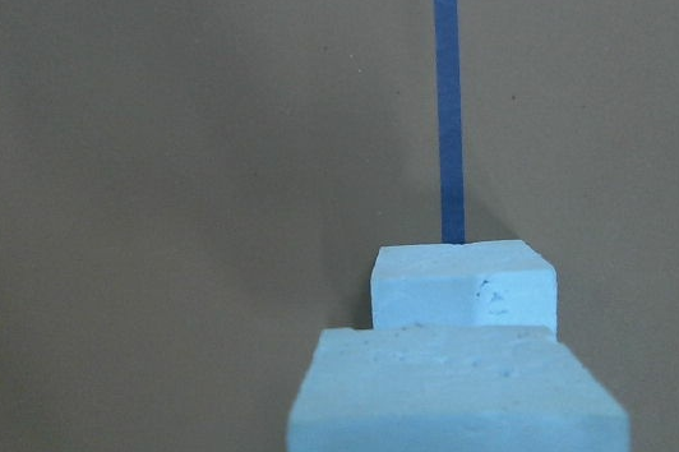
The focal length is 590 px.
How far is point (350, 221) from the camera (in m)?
0.256
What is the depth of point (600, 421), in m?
0.116
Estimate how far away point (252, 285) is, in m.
0.258
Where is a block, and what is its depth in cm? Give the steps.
Position in the image: (409, 400)
Endpoints: (296, 399), (614, 399)
Apparent span = 614 - 296 = 318 px
Actual span ~ 6.5 cm
Depth = focal length * actual span / apparent span = 590 * 6.5 / 318 = 12.1 cm
